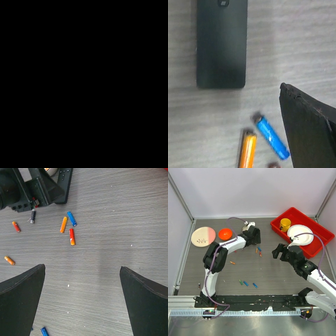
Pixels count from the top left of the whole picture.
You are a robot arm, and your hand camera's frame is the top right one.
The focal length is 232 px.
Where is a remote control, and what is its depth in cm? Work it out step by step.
Location: (222, 24)
Edges: (196, 3), (247, 4)
Size in the image = √((247 - 196)² + (4 - 3)²) = 51 px
True size ≈ 3.9 cm
Depth = focal length · true size / size in the image = 232 · 3.9 / 51 = 17.7 cm
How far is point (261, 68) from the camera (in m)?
0.194
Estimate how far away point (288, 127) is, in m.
0.130
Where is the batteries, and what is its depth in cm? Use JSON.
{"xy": [246, 157], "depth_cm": 19.0}
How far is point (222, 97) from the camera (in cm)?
19.1
